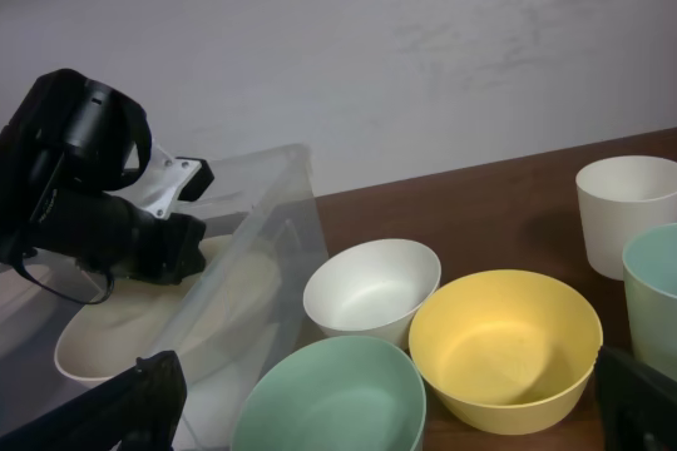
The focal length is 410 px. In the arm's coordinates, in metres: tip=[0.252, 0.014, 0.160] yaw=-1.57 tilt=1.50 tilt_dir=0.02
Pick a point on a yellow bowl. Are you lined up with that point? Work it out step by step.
Yellow bowl: at (505, 331)
Where the gripper would land if lowered straight down: below the picture
Offset right in the picture ≈ 0.059 m
Offset up in the picture ≈ 0.171 m
Picture right, in the arm's axes = (cos(yaw), sin(yaw)) = (cos(-1.57), sin(-1.57)) = (0.001, -1.000)
Picture up, in the arm's axes = (-sin(yaw), cos(yaw)) = (1.000, 0.001)
Move = offset right × picture right + offset up × picture up = 0.059 × (0.001, -1.000) + 0.171 × (1.000, 0.001) = (0.171, -0.059) m
Target = tip + move = (0.252, 0.014) + (0.171, -0.059) = (0.423, -0.045) m
Length of the move = √(0.171² + (-0.059)²) = 0.181 m
Lined up (within 0.02 m)? 0.181 ≥ 0.02, so no
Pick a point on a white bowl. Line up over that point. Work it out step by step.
White bowl: at (370, 288)
Where the gripper would land if lowered straight down: below the picture
Offset right in the picture ≈ -0.052 m
Offset up in the picture ≈ 0.255 m
Picture right, in the arm's axes = (cos(yaw), sin(yaw)) = (cos(-1.57), sin(-1.57)) = (0.001, -1.000)
Picture up, in the arm's axes = (-sin(yaw), cos(yaw)) = (1.000, 0.001)
Move = offset right × picture right + offset up × picture up = -0.052 × (0.001, -1.000) + 0.255 × (1.000, 0.001) = (0.255, 0.052) m
Target = tip + move = (0.252, 0.014) + (0.255, 0.052) = (0.507, 0.066) m
Length of the move = √(0.255² + 0.052²) = 0.260 m
Lined up already (within 0.02 m)? 0.260 ≥ 0.02, so no
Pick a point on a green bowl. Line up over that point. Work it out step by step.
Green bowl: at (336, 401)
Where the gripper would land if lowered straight down: below the picture
Offset right in the picture ≈ -0.074 m
Offset up in the picture ≈ 0.130 m
Picture right, in the arm's axes = (cos(yaw), sin(yaw)) = (cos(-1.57), sin(-1.57)) = (0.001, -1.000)
Picture up, in the arm's axes = (-sin(yaw), cos(yaw)) = (1.000, 0.001)
Move = offset right × picture right + offset up × picture up = -0.074 × (0.001, -1.000) + 0.130 × (1.000, 0.001) = (0.130, 0.074) m
Target = tip + move = (0.252, 0.014) + (0.130, 0.074) = (0.382, 0.088) m
Length of the move = √(0.130² + 0.074²) = 0.150 m
Lined up already (within 0.02 m)? 0.150 ≥ 0.02, so no
